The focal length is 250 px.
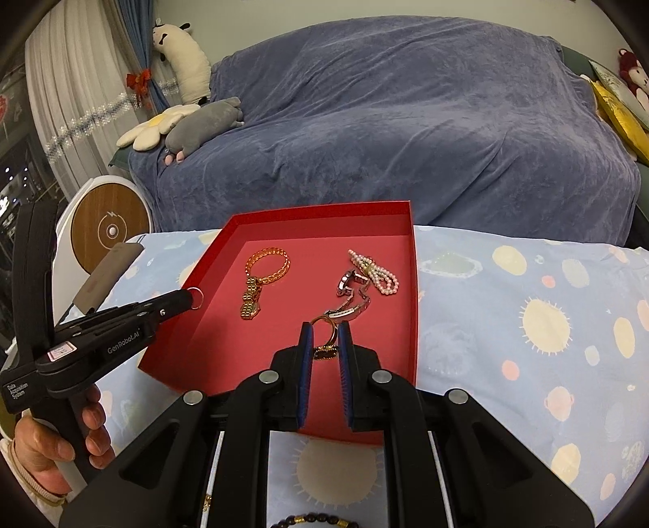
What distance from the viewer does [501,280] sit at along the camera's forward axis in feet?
0.714

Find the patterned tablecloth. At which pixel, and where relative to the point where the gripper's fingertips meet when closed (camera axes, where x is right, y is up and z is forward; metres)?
[528, 325], offset (0.193, -0.023, 0.044)

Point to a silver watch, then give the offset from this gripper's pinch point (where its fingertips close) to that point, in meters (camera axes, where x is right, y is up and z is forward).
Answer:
[352, 290], offset (0.026, 0.011, 0.114)

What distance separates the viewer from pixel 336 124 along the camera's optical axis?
715 mm

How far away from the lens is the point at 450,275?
238 millimetres

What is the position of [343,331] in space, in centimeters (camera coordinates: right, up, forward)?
(0.9, -3.1, 11.1)

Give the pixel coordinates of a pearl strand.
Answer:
[375,272]

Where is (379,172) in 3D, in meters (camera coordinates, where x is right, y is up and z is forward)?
(0.154, 0.256, 0.656)

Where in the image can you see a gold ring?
(325,330)

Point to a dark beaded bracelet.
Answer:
(317, 519)

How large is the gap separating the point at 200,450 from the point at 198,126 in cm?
123.7

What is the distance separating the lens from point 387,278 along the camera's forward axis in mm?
245

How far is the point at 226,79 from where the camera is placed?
1.112 metres

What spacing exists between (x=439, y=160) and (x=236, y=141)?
726 millimetres

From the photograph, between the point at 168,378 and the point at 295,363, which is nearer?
the point at 295,363

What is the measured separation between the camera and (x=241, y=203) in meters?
0.870

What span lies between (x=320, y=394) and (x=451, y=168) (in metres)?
0.640

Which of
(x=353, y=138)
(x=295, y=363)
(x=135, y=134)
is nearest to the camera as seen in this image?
(x=295, y=363)

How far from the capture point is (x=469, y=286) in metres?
0.222

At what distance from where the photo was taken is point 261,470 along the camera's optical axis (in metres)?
0.043

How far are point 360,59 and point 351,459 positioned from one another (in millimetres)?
1201

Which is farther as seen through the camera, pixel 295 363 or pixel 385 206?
pixel 385 206
